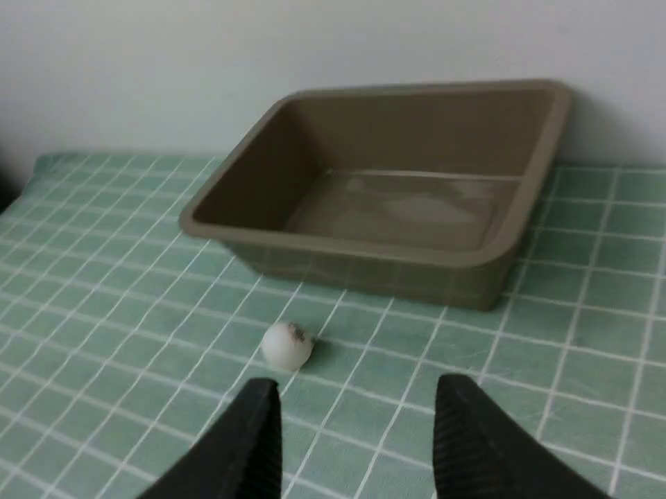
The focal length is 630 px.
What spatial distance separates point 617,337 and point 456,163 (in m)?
0.231

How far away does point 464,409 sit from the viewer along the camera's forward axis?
0.332 ft

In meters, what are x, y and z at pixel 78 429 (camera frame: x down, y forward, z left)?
(0.161, 0.564, 0.227)

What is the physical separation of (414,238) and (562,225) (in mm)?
135

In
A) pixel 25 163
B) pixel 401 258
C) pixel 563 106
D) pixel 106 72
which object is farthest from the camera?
pixel 25 163

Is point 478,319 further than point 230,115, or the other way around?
point 230,115

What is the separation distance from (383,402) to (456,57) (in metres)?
0.300

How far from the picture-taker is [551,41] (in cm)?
50.5

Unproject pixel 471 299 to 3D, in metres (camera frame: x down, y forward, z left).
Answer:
(0.040, 0.497, -0.110)

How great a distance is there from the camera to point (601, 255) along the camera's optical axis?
1.750 ft

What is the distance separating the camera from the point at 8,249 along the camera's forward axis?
88.4cm

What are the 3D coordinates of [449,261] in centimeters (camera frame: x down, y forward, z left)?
(0.8, 43.6, -8.1)

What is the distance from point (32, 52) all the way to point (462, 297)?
63.2 centimetres

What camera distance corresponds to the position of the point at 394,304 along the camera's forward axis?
1.849 feet

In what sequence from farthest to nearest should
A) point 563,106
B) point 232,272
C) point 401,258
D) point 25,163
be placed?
point 25,163 → point 232,272 → point 563,106 → point 401,258

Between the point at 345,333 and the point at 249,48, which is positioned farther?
the point at 249,48

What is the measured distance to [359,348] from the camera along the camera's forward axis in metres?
0.538

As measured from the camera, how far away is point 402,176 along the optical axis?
2.182 ft

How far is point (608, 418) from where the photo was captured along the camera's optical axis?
418 mm

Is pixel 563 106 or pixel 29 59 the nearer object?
pixel 563 106

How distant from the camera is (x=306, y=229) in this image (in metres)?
0.678

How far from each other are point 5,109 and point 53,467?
0.588 m

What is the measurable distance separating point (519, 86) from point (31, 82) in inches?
25.17
